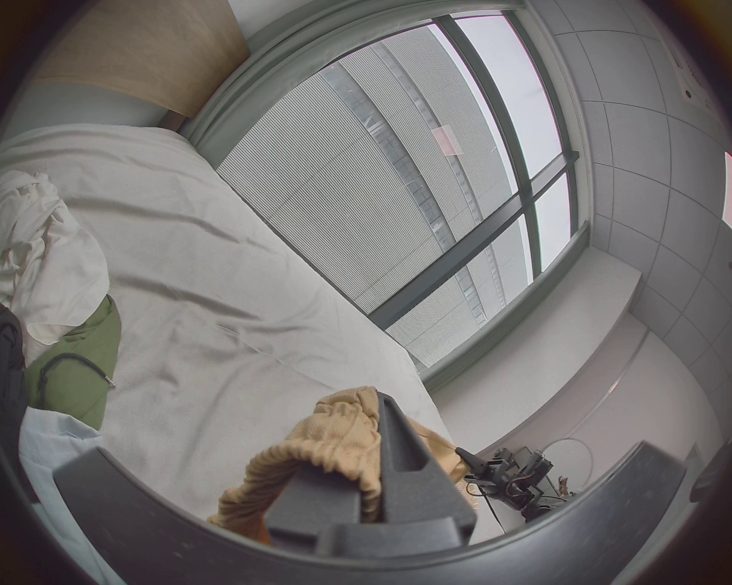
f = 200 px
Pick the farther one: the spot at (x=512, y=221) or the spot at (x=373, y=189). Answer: spot at (x=512, y=221)
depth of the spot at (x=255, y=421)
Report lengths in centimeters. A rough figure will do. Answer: 24
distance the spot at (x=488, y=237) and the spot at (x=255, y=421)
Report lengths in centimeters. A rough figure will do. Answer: 158
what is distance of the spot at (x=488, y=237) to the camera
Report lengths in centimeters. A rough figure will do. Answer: 126
